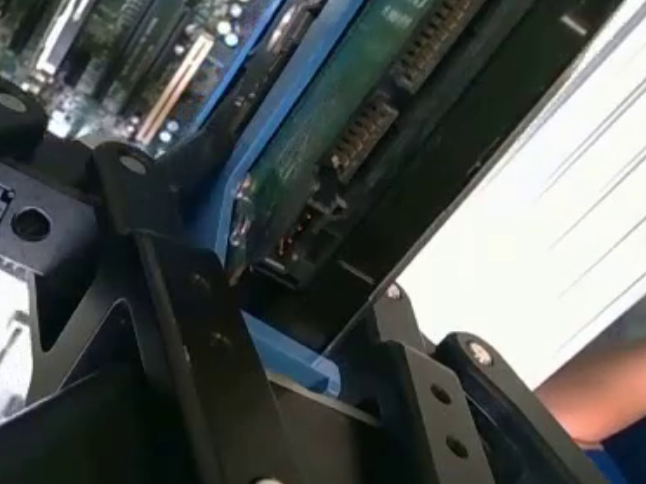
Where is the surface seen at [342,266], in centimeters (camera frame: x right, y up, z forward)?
(0.3, -0.4, 12.0)

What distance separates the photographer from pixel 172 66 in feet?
1.486

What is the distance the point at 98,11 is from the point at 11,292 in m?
0.262

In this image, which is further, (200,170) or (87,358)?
(200,170)

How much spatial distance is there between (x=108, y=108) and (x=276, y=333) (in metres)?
0.388

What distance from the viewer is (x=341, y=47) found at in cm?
11.9

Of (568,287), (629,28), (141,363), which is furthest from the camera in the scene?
(568,287)

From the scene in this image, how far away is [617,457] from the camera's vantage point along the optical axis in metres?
0.858

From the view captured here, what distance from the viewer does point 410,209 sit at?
0.117 m

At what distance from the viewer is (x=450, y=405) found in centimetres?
10.2

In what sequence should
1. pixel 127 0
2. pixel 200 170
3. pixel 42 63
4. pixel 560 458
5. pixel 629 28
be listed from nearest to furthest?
pixel 560 458 < pixel 200 170 < pixel 42 63 < pixel 127 0 < pixel 629 28

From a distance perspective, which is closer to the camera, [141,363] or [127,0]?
[141,363]

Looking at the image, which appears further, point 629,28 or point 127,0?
point 629,28

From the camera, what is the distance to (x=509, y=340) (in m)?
0.632

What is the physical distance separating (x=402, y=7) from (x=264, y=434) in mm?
71

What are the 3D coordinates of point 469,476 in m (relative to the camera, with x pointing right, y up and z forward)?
(0.018, -0.029, 0.091)

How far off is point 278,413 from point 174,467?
0.014 meters

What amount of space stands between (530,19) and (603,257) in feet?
1.723

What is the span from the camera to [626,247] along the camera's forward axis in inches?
23.08

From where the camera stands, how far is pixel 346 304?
0.404ft

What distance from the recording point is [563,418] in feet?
2.711

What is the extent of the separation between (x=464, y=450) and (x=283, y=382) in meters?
0.025

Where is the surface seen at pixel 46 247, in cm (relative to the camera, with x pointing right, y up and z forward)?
(-4.3, -0.1, 10.3)
